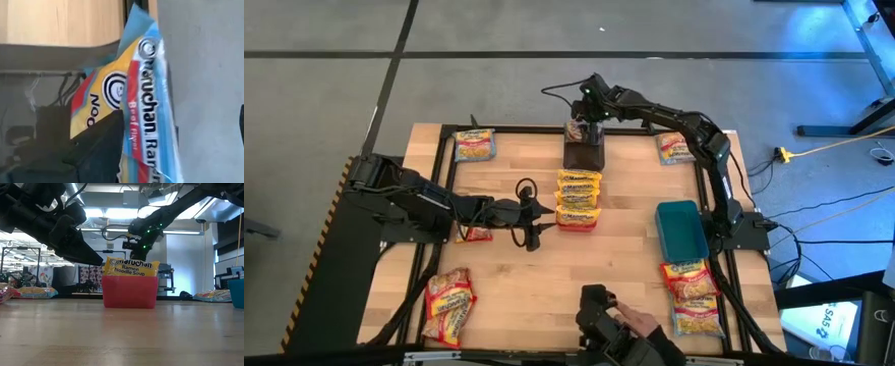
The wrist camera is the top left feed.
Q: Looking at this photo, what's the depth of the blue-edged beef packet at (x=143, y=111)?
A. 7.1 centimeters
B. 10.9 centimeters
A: B
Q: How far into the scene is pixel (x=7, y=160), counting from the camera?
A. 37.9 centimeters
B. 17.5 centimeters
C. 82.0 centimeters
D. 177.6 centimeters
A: B
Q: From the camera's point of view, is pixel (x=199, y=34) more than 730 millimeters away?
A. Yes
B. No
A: A
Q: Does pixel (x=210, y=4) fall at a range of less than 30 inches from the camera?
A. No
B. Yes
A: A
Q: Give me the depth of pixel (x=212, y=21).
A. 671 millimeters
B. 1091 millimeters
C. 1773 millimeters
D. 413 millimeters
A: B
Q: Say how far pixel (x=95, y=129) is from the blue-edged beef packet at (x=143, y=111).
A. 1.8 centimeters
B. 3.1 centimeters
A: B
